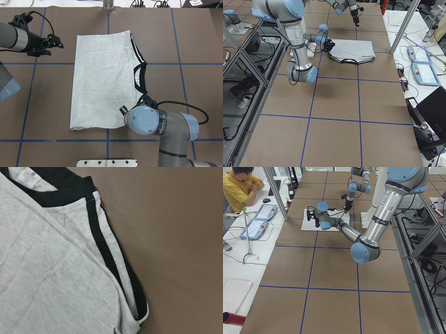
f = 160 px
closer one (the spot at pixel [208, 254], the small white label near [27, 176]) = spot at pixel [208, 254]
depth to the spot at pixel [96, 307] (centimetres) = 18
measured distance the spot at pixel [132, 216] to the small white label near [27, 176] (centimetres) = 15
